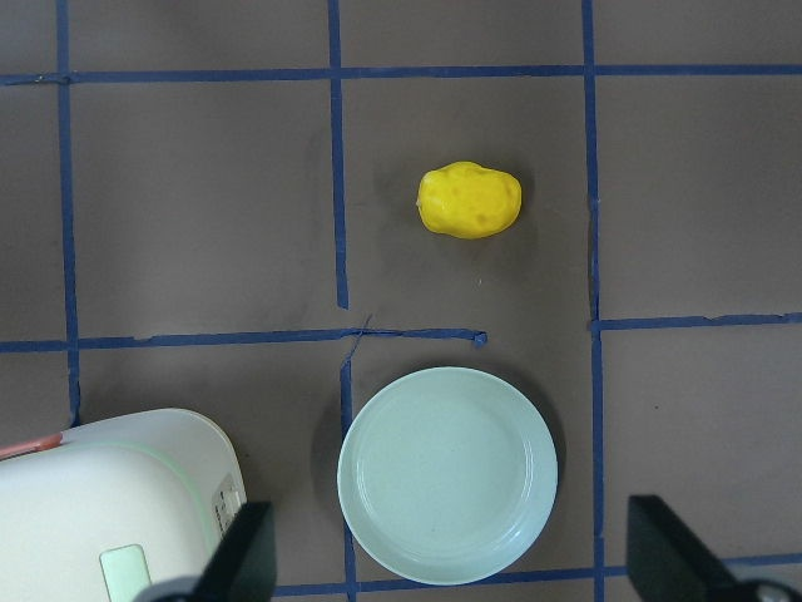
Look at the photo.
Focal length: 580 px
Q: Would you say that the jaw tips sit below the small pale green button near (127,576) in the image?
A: no
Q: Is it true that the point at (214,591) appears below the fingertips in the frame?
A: yes
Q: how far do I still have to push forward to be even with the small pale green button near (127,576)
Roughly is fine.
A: 18 cm
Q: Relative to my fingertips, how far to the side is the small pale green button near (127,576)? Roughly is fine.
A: 18 cm to the left
